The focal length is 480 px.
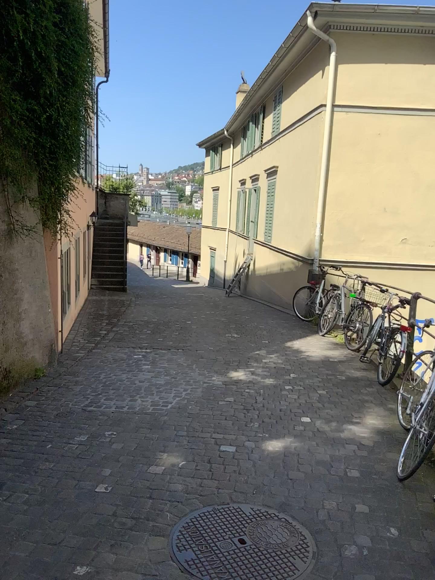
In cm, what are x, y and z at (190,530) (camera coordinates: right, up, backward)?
(-14, -122, -244)

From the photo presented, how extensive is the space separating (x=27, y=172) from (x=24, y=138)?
329 millimetres

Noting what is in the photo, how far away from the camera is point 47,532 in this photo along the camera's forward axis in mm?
2371

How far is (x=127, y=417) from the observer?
3.98 m

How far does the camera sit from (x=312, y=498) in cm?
278

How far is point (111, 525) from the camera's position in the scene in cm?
245

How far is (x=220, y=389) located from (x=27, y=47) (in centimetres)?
366

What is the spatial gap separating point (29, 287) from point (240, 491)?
124 inches

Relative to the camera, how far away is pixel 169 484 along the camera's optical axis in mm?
2879

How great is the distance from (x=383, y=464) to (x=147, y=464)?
1.57m

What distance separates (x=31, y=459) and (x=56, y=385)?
1.64 metres

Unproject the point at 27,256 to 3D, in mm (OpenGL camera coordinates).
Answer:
(-1927, 325, -4863)

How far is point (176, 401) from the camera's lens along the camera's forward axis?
175 inches

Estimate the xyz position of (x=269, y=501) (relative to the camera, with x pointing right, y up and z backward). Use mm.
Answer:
(291, -1210, -2748)

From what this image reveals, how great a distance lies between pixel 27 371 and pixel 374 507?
3.47 metres

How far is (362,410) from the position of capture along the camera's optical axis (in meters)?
4.28

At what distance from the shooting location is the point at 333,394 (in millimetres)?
4754

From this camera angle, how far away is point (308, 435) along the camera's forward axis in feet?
12.1
